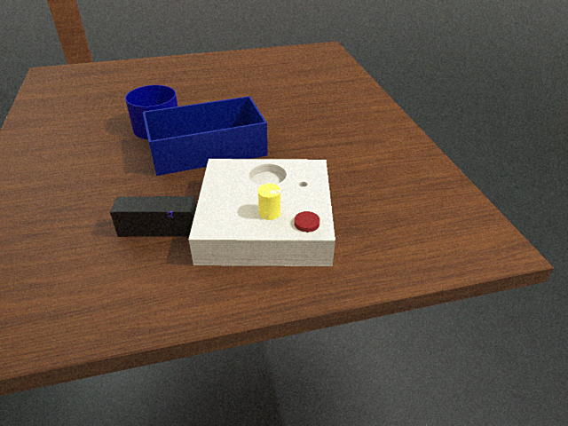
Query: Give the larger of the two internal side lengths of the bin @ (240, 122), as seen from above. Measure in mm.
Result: 179 millimeters
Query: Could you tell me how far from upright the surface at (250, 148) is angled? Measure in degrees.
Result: 0 degrees
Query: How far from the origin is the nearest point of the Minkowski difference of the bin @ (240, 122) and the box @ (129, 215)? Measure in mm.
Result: 109 millimeters
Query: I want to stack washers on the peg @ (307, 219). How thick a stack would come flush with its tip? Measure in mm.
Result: 7 millimeters
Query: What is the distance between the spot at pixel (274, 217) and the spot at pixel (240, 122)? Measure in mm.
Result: 313 millimeters
